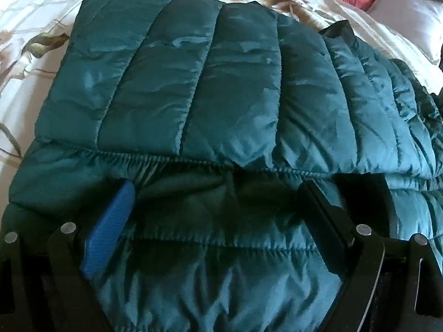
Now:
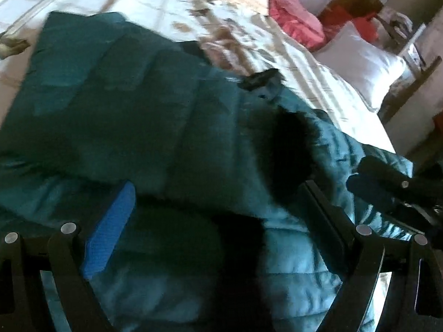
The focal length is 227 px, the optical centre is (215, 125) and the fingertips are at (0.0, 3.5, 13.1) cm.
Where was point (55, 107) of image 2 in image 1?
[111, 72]
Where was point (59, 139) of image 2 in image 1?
[118, 108]
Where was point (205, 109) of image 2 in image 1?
[301, 51]
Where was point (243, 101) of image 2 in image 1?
[330, 44]
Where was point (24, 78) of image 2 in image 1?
[66, 53]
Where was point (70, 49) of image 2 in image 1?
[119, 12]
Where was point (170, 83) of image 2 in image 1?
[248, 29]
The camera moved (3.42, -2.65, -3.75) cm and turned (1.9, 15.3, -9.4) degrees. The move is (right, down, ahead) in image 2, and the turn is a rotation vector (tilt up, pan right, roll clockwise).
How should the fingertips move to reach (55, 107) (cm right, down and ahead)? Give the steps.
In image 1: (111, 72)
Lens distortion: significant, but it mostly cancels in the depth
Without the rotation = (111, 72) rotated by (-1.9, -15.3, 9.4) degrees = (39, 47)
Disparity in y = 47 − 107 = -60 px
Pixels from centre = 47 − 125 = -78 px
Depth = (focal length × move down − pixels from centre × move ahead) / disparity = (227 × (-2.65) − (-78) × (-3.75)) / (-60) = (-601.55 − 292.5) / (-60) = -894.05 / (-60) = 14.9 cm
Right of the camera ≈ -12.9 cm
Down from the camera ≈ -1.5 cm
From the fingertips = (right, down, depth) − fingertips = (-12.9, -1.5, 14.9) − (0.0, 3.5, 13.1) = (-12.9, -5.0, 1.8) cm
Between the fingers? no
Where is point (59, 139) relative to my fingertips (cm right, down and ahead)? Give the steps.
In image 1: (118, 108)
Lens distortion: too large to triangulate
Depth ≈ 13.4 cm
Right of the camera ≈ -11.2 cm
Down from the camera ≈ 1.0 cm
From the fingertips = (right, down, depth) − fingertips = (-11.2, 1.0, 13.4) − (0.0, 3.5, 13.1) = (-11.2, -2.5, 0.3) cm
Between the fingers? no
